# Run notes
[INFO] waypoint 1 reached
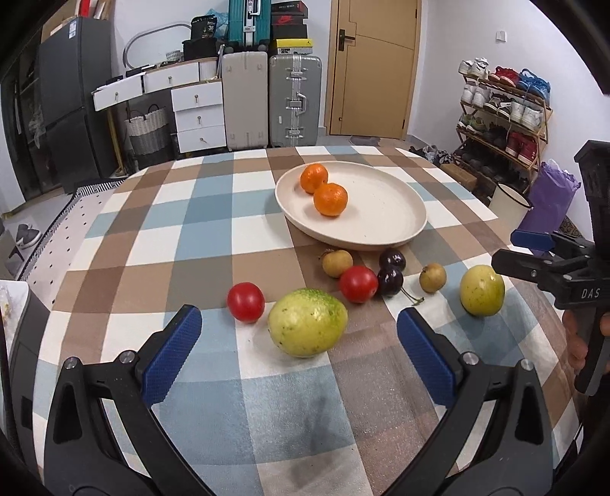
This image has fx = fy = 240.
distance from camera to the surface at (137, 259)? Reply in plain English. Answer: It's roughly 0.221 meters from the lens.
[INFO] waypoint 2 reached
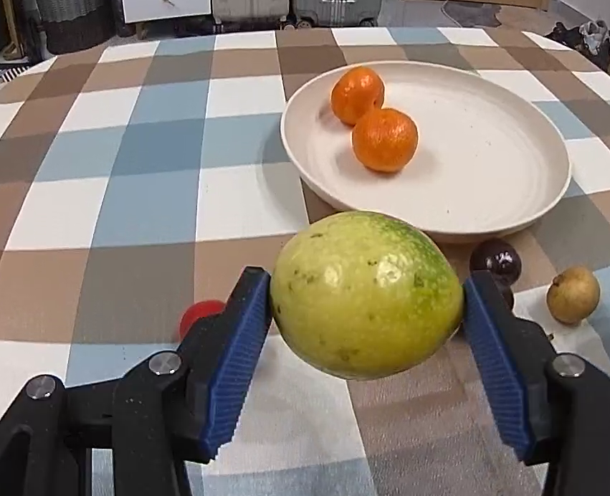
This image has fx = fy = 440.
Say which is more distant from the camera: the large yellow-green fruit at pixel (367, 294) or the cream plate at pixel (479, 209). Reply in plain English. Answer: The cream plate.
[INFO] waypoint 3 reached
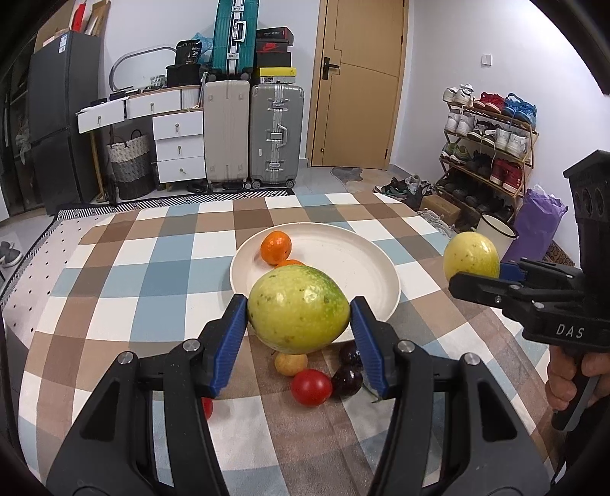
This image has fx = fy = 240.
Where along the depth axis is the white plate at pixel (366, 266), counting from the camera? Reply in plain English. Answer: About 0.305 meters from the camera.
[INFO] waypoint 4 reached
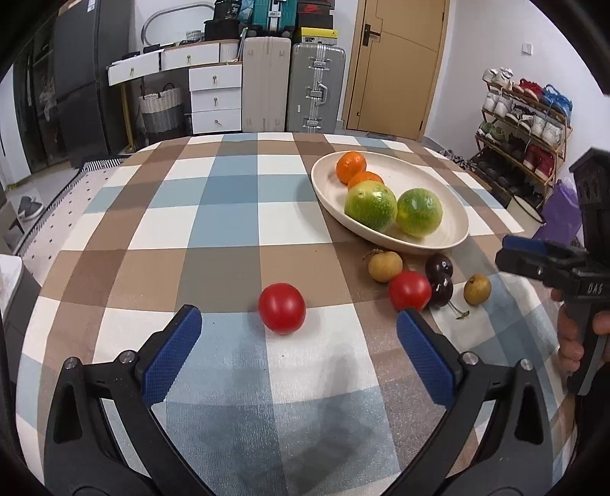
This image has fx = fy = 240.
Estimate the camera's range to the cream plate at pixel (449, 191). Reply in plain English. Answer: Approximately 0.265 meters.
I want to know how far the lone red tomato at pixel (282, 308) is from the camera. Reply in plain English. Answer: Maybe 0.131 meters.
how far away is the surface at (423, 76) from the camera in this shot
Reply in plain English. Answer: The surface at (423, 76) sits about 1.613 meters away.
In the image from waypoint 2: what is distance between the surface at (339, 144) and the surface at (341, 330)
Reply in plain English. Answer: About 0.213 meters apart.
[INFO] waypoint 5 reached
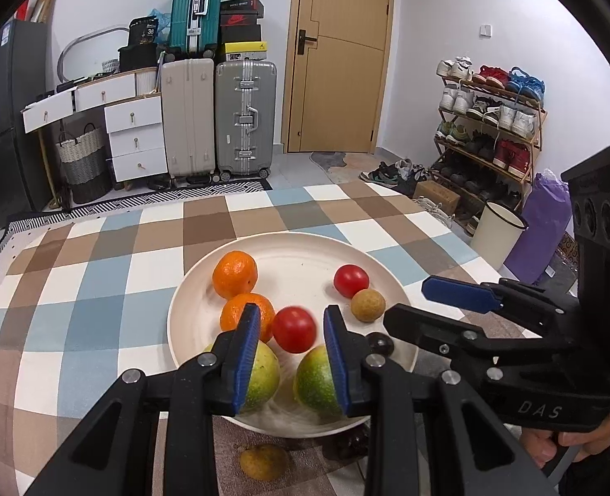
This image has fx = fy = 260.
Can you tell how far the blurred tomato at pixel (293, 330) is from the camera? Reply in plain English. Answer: I'd say 0.143 meters.
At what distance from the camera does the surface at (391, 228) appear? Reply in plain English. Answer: The camera is 0.347 meters from the surface at (391, 228).
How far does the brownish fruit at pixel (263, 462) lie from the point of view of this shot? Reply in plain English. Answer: Depth: 0.099 meters.
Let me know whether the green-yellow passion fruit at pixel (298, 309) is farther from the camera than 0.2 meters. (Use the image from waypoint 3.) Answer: No.
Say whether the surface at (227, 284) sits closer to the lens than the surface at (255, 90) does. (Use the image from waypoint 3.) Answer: Yes.
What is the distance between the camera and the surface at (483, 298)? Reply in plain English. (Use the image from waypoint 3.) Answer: Estimated at 0.112 meters.
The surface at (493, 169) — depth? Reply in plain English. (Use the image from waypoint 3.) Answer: The depth is 0.993 meters.
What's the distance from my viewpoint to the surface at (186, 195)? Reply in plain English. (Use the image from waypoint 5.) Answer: I'd estimate 1.290 meters.
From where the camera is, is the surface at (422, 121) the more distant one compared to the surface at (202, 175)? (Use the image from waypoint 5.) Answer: Yes.
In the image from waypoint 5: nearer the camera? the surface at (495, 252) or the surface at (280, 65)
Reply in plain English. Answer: The surface at (495, 252) is the nearer one.
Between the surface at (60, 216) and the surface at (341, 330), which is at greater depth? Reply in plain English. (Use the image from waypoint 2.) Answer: The surface at (60, 216), I'd say.
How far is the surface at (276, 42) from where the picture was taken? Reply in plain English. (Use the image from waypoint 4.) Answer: I'd say 1.034 meters.
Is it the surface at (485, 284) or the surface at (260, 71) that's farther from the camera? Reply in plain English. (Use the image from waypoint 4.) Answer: The surface at (260, 71) sits farther back.
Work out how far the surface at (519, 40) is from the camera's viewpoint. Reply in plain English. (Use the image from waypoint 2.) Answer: About 0.452 meters.
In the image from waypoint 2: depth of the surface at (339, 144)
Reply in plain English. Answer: The depth is 0.296 meters.
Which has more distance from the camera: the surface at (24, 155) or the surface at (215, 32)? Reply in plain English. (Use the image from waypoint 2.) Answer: My answer is the surface at (215, 32).
